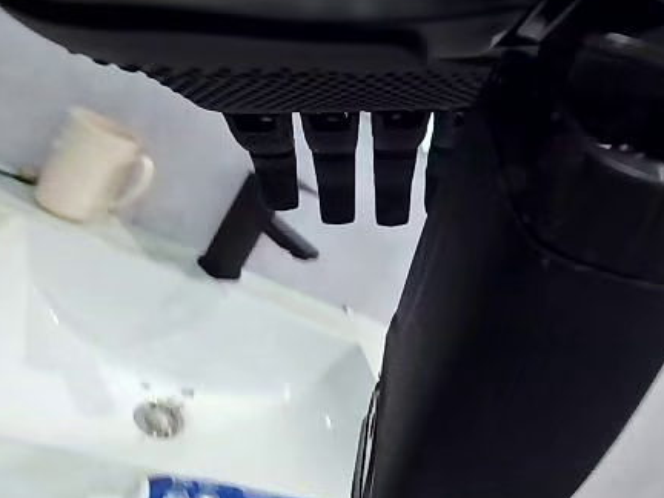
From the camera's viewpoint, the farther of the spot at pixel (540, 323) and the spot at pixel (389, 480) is the spot at pixel (389, 480).
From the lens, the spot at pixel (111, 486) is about 305mm away.
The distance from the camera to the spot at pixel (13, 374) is 444mm.
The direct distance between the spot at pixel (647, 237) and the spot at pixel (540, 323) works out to 14mm.
